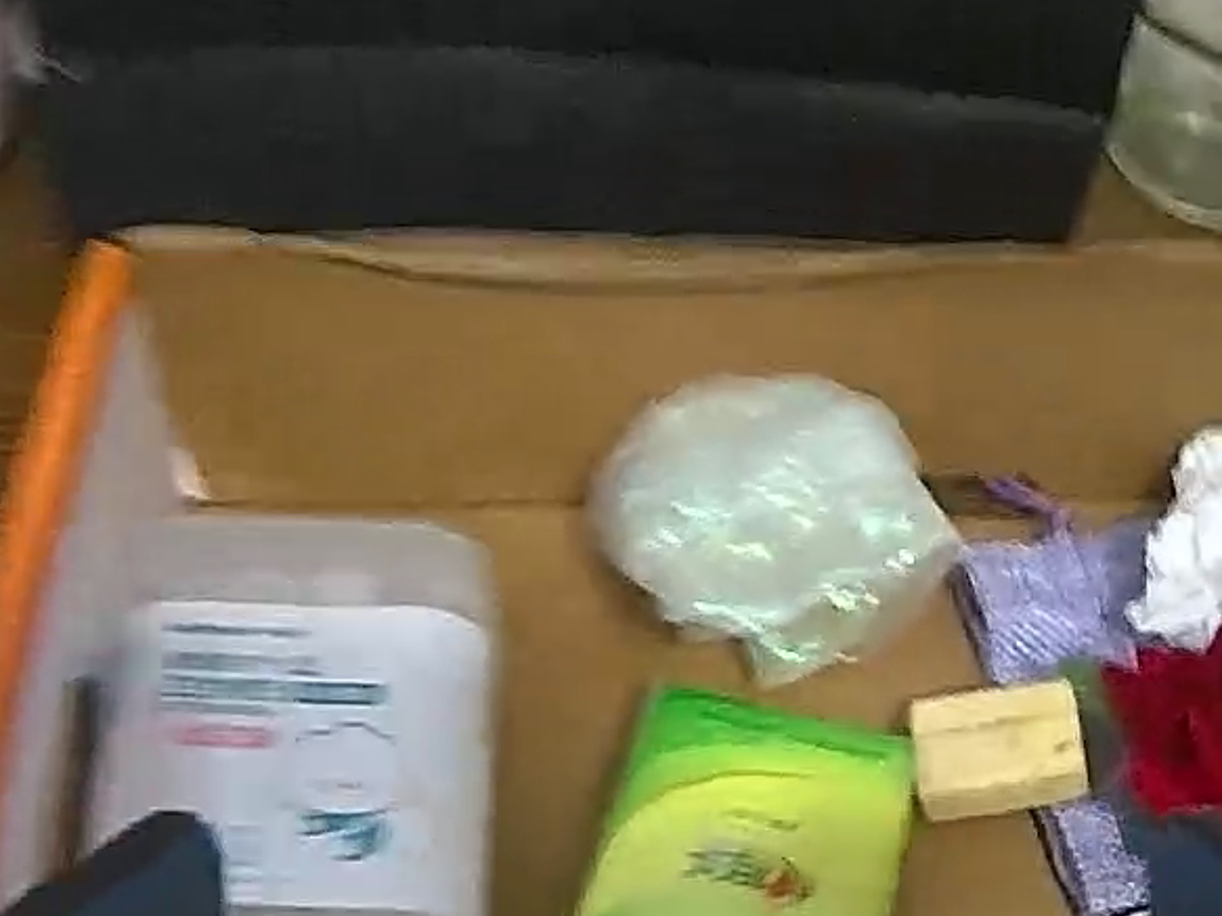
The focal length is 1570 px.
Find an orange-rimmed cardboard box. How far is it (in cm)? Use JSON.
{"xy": [30, 550], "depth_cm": 22.1}
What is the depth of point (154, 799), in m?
0.225
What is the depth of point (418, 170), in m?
0.358
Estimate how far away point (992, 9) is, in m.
0.330
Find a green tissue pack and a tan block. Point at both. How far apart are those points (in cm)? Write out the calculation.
Green tissue pack: pixel (732, 885), depth ≈ 24.5 cm
Tan block: pixel (994, 753), depth ≈ 27.7 cm
Difference in the image plane ≈ 5.0 cm
Depth difference = 27.7 − 24.5 = 3.2 cm
Straight-line distance = √(difference in the image plane² + depth difference²) = √(5.0² + 3.2²) = 5.9 cm
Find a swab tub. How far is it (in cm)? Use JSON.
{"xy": [302, 780], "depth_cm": 22.8}
